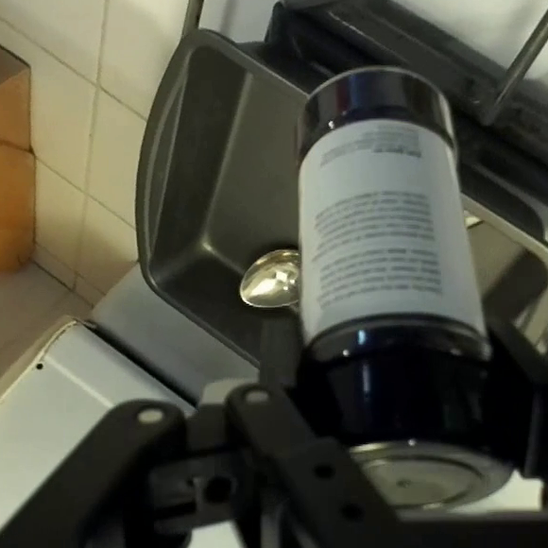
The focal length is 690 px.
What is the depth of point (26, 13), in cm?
49.1
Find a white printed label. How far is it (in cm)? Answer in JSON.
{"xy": [387, 265], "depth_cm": 14.5}
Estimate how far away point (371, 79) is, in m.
0.178
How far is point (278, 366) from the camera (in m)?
0.138
